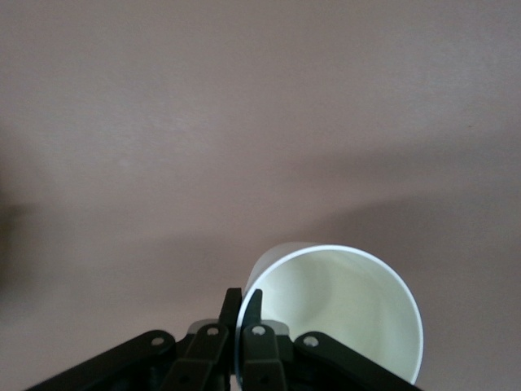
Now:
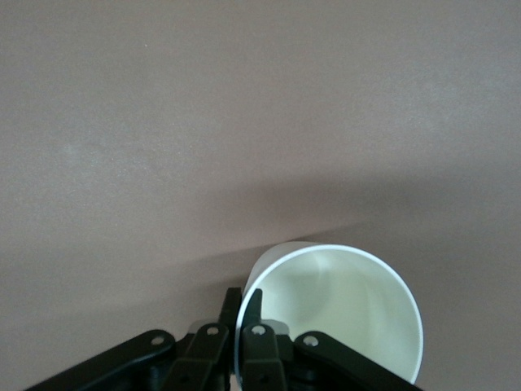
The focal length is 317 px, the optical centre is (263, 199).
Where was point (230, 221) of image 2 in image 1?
[222, 211]
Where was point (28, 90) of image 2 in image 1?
[97, 125]
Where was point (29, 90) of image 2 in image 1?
[98, 124]
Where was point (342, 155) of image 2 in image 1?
[296, 172]
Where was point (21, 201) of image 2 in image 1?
[94, 193]
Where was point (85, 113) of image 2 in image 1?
[132, 140]
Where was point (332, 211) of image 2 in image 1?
[288, 208]
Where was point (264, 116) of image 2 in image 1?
[245, 144]
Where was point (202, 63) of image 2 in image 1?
[205, 108]
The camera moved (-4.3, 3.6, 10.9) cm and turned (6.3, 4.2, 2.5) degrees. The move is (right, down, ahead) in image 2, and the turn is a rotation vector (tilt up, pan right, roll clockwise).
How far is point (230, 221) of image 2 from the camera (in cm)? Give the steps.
In image 1: (222, 211)
Lens distortion: small
Without the rotation = (222, 211) rotated by (-6.3, -4.2, -2.5) degrees = (199, 249)
Parallax in x = 199 - 230 = -31 px
Pixels from centre = 199 - 263 = -64 px
Depth = (focal length · move right - pixels from centre · move ahead) / parallax = (317 · (-4.3) - (-64) · 10.9) / (-31) = (-1363.1 - (-697.6)) / (-31) = -665.5 / (-31) = 21.5 cm
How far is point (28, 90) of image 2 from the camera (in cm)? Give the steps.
In image 1: (97, 125)
Lens distortion: small
Without the rotation = (97, 125) rotated by (-6.3, -4.2, -2.5) degrees = (67, 167)
Parallax in y = 167 - 90 = 77 px
Pixels from centre = 167 - 199 = -32 px
Depth = (focal length · move down - pixels from centre · move ahead) / parallax = (317 · 3.6 - (-32) · 10.9) / 77 = (1141.2 - (-348.8)) / 77 = 1490 / 77 = 19.4 cm
